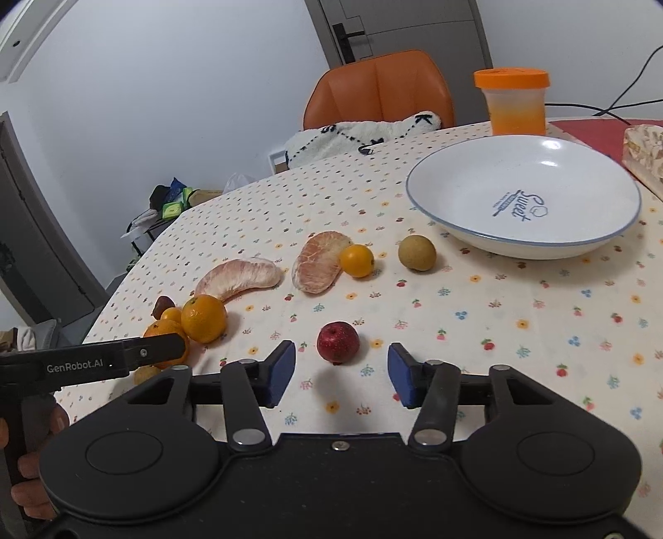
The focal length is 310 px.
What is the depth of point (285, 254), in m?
0.294
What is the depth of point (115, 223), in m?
1.902
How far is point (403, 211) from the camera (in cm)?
28.6
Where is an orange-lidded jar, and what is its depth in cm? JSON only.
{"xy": [514, 92], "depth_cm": 27.0}
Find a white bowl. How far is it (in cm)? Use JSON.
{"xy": [533, 197], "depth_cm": 23.1}
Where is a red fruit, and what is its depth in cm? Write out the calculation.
Pixel: (337, 339)
Edge pixels: (317, 349), (358, 336)
Apparent span = √((358 - 317)² + (349 - 336)²) = 43 px
Actual span ≈ 2.4 cm
Distance from the camera = focal length · actual span / apparent span = 310 · 2.4 / 43 = 17.3 cm
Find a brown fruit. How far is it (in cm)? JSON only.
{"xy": [164, 302], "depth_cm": 26.4}
